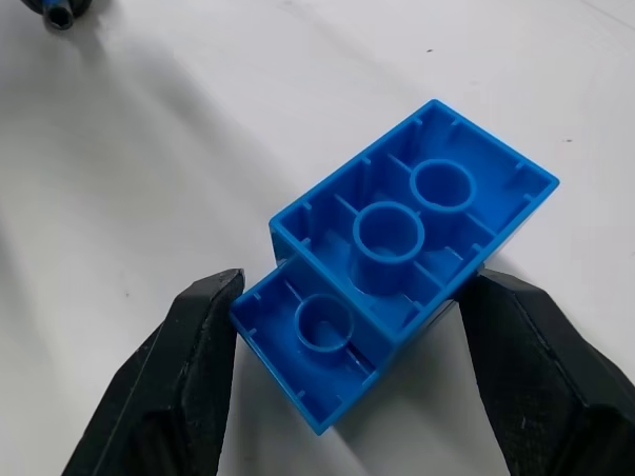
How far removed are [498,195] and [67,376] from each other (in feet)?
0.370

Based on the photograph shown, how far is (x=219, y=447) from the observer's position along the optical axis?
78 mm

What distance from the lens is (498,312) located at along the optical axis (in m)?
0.084

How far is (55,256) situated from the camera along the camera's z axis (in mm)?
122

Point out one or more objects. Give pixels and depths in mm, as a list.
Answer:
- blue brick [405, 243]: 87 mm

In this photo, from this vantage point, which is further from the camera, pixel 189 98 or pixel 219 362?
pixel 189 98

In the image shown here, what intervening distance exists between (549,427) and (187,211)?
0.355 ft

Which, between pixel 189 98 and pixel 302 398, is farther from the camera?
pixel 189 98

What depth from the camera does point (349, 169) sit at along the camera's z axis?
0.288 feet

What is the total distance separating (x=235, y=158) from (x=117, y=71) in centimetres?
7.2

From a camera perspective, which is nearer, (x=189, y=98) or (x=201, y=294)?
(x=201, y=294)

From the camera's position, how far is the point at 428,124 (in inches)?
3.88

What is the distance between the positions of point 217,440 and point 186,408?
0.019 meters

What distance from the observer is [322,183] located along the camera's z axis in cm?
8.6

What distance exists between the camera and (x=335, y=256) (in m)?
0.092

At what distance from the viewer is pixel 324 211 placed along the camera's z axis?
90 mm

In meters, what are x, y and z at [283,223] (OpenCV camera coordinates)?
(-0.007, -0.003, 0.085)

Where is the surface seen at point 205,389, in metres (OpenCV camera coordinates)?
(-0.019, 0.026, 0.071)
